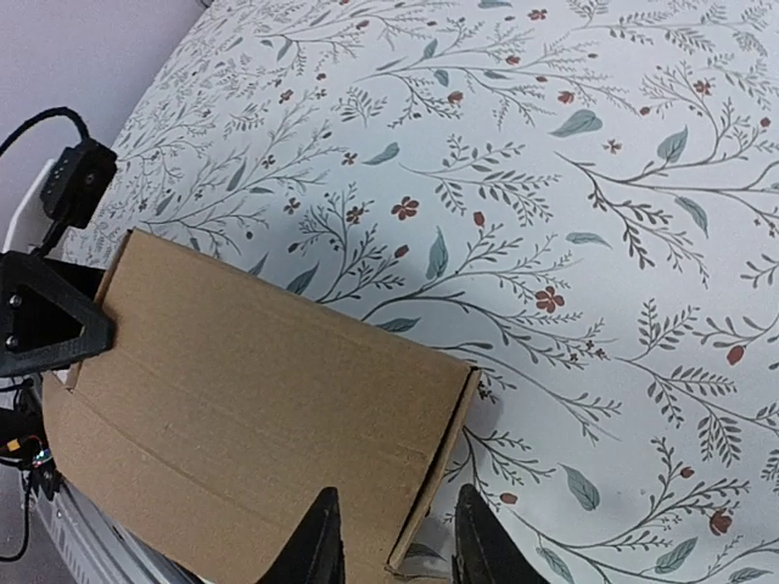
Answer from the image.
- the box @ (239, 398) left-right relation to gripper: Left.
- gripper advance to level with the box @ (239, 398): 63 mm.
